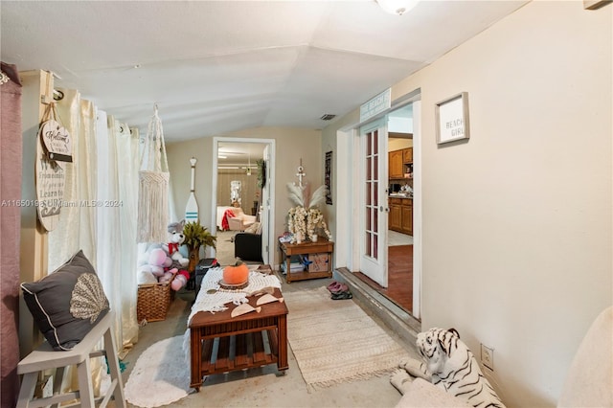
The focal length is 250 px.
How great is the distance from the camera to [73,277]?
114 centimetres

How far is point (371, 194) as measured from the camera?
3.16 meters

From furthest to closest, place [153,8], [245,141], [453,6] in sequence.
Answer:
[245,141] > [453,6] > [153,8]

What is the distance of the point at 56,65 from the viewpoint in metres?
1.17

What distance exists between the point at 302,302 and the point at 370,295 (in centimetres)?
75

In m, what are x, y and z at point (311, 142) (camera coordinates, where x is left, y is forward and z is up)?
(-0.09, 4.09, 1.00)

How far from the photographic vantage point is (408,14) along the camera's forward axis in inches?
49.6

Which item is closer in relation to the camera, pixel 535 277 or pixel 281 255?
pixel 535 277

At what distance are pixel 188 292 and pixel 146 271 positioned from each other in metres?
0.80

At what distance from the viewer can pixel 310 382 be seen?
5.42 feet

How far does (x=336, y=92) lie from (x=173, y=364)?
2642 millimetres

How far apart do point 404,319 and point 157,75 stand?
259 cm

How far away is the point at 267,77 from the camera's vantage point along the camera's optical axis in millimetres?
2023

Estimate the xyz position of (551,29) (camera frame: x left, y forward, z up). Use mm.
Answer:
(-1096, 1127, 783)

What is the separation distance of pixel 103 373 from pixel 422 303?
226 centimetres

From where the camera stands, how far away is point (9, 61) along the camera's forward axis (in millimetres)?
1063

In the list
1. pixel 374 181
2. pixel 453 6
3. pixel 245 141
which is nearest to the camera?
pixel 453 6

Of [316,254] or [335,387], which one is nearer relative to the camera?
[335,387]

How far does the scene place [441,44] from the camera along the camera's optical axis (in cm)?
157

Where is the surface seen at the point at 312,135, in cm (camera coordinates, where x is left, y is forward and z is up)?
(-10, 409, 111)

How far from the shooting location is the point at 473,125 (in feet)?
4.98

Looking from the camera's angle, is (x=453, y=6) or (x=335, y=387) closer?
(x=453, y=6)

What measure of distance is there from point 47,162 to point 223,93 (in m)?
1.33
